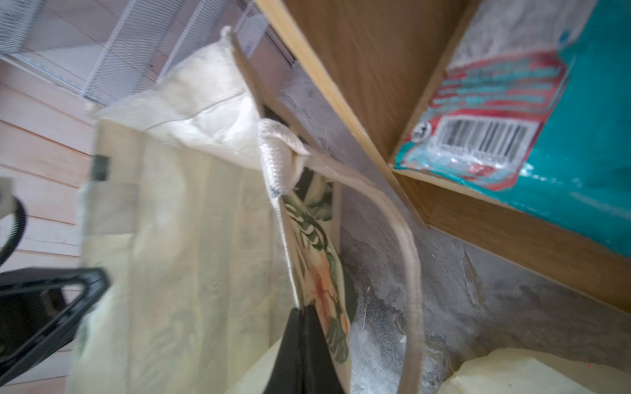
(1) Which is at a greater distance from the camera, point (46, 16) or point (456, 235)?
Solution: Point (46, 16)
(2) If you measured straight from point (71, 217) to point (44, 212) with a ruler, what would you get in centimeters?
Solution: 3.8 cm
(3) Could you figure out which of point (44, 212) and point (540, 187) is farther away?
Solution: Point (44, 212)
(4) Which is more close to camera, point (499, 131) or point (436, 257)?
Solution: Point (499, 131)
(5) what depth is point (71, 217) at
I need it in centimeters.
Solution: 45.4 cm
